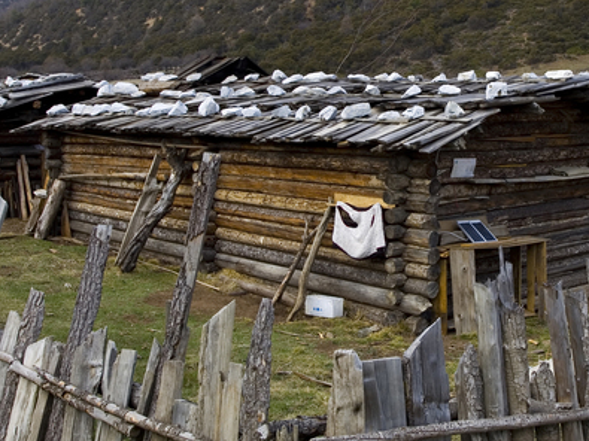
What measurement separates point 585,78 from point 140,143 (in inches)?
309

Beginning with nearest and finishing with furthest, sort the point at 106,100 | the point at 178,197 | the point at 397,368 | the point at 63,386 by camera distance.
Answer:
the point at 397,368 < the point at 63,386 < the point at 178,197 < the point at 106,100

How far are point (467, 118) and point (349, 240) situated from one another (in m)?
2.22

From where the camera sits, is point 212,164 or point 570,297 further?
point 212,164

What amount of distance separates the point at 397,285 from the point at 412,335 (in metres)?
0.66

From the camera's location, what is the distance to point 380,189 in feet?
35.4

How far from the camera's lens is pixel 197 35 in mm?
52326

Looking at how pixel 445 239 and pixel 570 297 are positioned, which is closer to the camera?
pixel 570 297

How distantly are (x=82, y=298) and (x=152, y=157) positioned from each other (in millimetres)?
10470

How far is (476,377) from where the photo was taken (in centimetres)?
383

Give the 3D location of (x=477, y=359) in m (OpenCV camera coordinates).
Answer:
(0.84, 0.63, 3.86)

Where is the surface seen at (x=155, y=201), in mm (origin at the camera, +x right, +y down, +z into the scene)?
(-2246, -339, 14780)

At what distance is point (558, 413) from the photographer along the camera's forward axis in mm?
3875

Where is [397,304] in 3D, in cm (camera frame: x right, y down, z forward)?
(130, 104, 1064)

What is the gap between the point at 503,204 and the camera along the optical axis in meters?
11.3

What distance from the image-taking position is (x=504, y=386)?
388 cm

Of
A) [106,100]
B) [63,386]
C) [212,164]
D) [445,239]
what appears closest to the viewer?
[63,386]

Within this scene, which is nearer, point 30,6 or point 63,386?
point 63,386

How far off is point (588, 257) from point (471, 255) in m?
3.18

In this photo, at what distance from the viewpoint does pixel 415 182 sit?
10.3 m

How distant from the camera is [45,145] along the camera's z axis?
59.4 ft

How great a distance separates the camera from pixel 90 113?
16.7 m

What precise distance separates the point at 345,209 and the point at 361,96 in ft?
8.36
